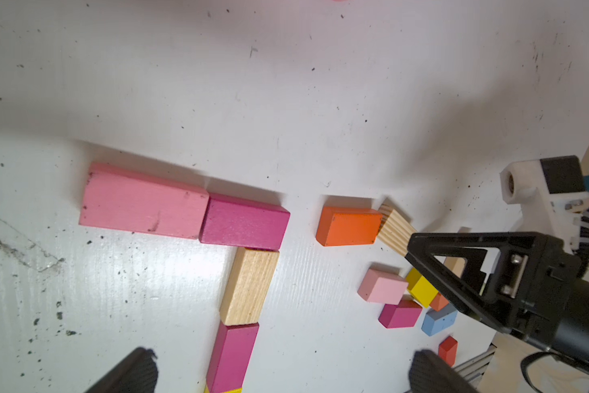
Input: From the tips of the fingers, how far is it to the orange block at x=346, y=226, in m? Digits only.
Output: 0.149
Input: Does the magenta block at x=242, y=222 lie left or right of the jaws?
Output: left
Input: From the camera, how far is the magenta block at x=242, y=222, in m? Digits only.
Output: 0.179
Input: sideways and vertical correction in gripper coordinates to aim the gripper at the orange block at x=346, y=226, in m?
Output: right 0.053 and down 0.028
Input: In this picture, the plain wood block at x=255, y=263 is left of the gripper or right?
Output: left
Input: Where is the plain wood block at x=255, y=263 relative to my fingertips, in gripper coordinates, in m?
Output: left 0.022, down 0.034 and forward 0.098
